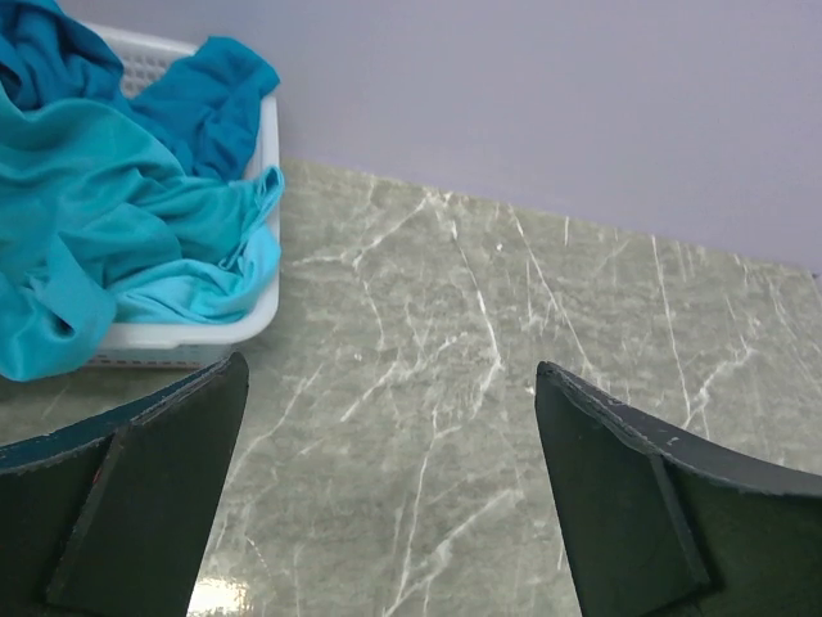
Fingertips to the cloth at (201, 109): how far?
It's 16.8 in.
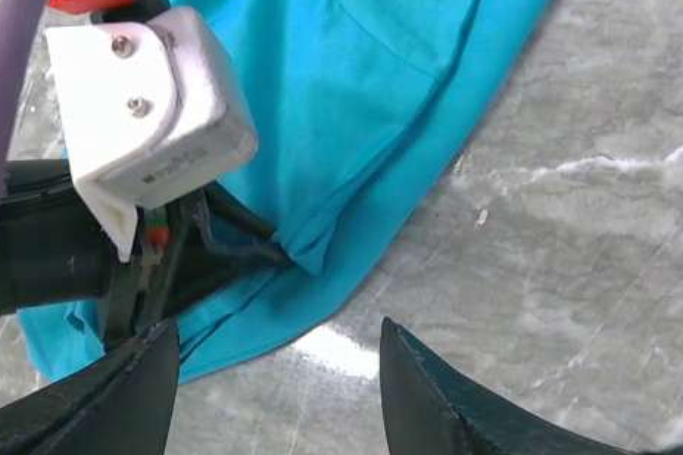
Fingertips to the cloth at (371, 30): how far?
It's 7.4 in.
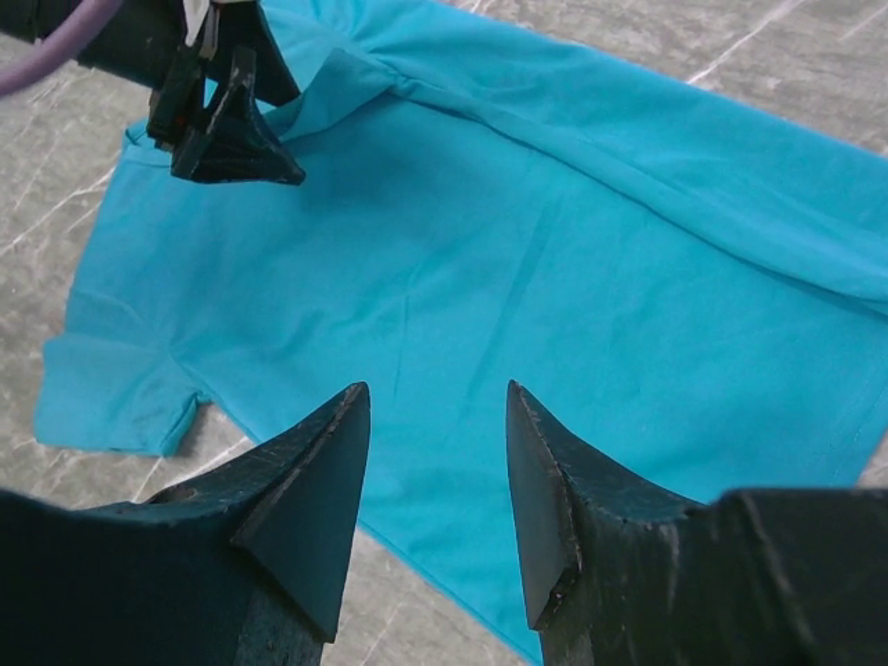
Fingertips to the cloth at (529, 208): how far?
It's 9.7 in.
